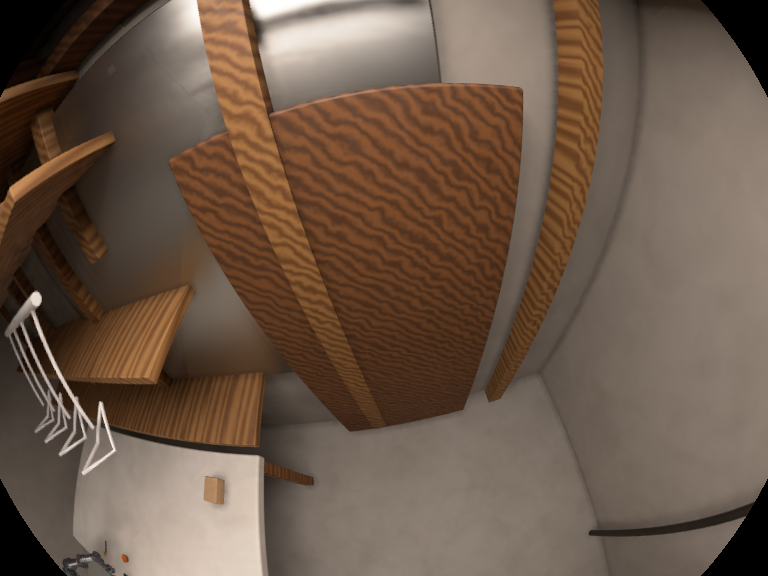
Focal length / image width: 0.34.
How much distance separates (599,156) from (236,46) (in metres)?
1.195

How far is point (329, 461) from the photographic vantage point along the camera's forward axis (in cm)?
161.8

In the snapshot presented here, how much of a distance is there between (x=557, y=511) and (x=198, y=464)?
2.315 m

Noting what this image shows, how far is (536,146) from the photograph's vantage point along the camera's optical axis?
2.122ft

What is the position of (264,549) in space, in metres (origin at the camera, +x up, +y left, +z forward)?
(-1.201, 0.549, 0.651)

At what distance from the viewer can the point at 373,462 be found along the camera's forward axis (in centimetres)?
158.9

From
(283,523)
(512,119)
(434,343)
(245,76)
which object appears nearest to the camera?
(245,76)

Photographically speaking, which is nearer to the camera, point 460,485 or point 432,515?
point 432,515

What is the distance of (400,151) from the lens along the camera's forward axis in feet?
1.746

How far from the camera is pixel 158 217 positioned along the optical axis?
0.554 m

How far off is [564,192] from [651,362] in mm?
958

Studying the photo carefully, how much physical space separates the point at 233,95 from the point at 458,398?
6.055ft

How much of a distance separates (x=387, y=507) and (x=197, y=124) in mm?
2162

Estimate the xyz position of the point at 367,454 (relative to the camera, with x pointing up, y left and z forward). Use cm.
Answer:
(-123.5, 12.2, 164.0)

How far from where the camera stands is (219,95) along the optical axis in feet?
1.179

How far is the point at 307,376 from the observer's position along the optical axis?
111.4 centimetres

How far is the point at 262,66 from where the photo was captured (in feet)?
1.236

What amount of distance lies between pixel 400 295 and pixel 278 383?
3.326ft

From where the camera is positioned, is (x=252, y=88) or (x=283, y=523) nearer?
(x=252, y=88)

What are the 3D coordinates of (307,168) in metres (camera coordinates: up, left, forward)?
(0.272, 0.174, 0.528)

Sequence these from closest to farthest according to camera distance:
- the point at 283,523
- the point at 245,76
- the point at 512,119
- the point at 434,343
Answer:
the point at 245,76 < the point at 512,119 < the point at 434,343 < the point at 283,523

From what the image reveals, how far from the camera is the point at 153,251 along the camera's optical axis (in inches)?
24.41

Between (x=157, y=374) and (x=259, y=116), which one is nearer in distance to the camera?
(x=259, y=116)
